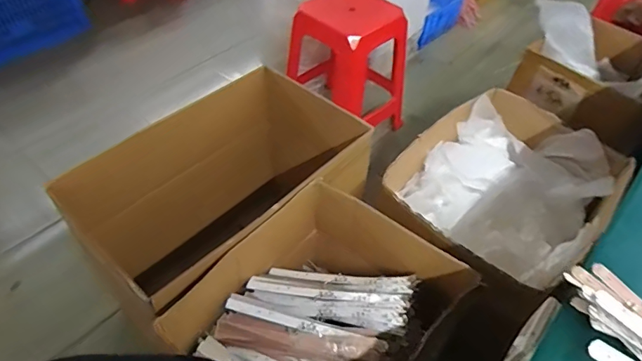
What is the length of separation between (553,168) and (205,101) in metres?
0.952

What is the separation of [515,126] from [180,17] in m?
1.896

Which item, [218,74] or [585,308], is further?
[218,74]

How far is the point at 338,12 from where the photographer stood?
1.523 meters

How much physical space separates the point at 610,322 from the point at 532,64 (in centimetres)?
110.0

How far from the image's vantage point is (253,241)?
2.695 ft

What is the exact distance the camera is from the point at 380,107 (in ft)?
5.758

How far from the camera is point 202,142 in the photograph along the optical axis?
3.845ft

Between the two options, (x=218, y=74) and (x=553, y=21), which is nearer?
(x=553, y=21)

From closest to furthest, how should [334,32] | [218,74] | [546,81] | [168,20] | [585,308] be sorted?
[585,308], [546,81], [334,32], [218,74], [168,20]

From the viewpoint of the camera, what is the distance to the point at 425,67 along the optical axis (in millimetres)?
2313

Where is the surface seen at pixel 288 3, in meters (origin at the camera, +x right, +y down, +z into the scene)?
(-0.133, -0.724, 1.819)

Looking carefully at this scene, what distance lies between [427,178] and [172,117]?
2.215ft

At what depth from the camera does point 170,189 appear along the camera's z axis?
3.845 feet

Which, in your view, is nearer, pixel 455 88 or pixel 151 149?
pixel 151 149

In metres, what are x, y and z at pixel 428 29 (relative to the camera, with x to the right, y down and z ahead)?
(0.564, -0.794, 2.348)

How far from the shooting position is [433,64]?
2.376 m

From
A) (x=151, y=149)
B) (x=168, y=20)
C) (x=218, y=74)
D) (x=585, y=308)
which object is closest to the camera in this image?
(x=585, y=308)

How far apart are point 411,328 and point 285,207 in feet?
1.051

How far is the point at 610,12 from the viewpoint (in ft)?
6.888

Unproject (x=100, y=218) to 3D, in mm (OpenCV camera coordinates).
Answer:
(-519, 90, 1050)

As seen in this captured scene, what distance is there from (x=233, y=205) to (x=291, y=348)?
0.712 meters

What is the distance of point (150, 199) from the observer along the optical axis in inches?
44.98
